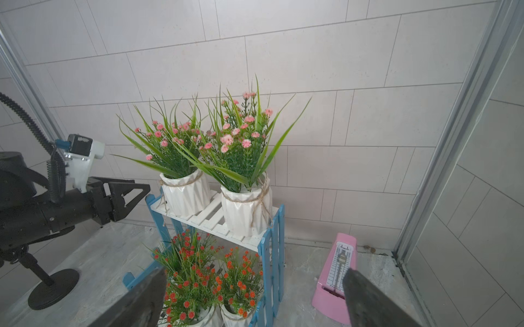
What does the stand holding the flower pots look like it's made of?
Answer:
Painted wood
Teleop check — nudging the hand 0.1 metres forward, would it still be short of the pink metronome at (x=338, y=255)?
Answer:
Yep.
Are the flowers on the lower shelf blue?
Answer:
No, they're red-orange.
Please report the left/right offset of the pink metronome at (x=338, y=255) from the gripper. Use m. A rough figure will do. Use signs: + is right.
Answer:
0.18
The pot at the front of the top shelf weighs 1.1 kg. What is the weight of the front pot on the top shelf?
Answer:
1.1 kg
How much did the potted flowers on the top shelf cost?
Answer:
I can't tell the price of those flowers from a photo.
